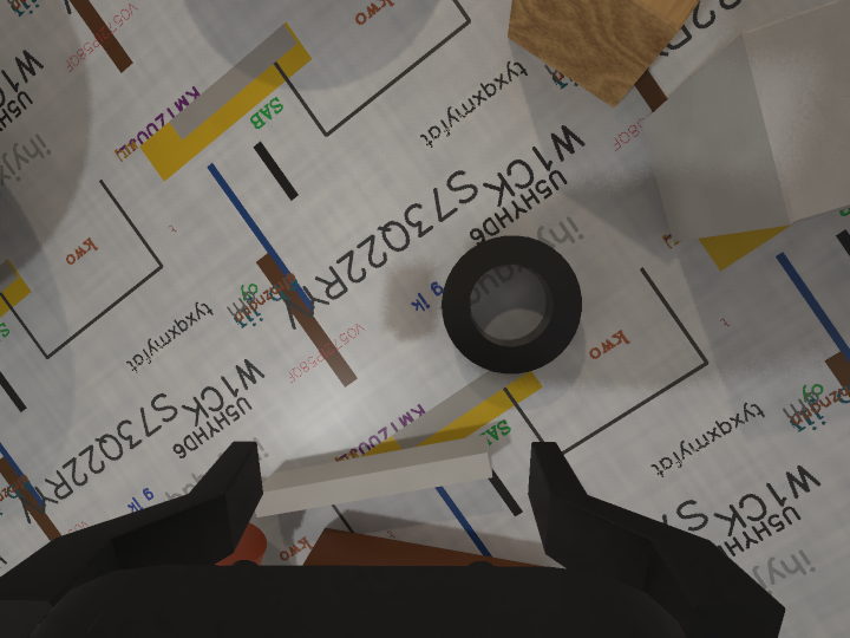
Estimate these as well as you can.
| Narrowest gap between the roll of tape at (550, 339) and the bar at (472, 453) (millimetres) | 32 |
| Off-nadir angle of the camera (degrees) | 8 |
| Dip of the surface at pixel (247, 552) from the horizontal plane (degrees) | 90 |
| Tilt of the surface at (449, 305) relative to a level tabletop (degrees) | 0 |
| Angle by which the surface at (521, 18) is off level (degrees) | 90 |
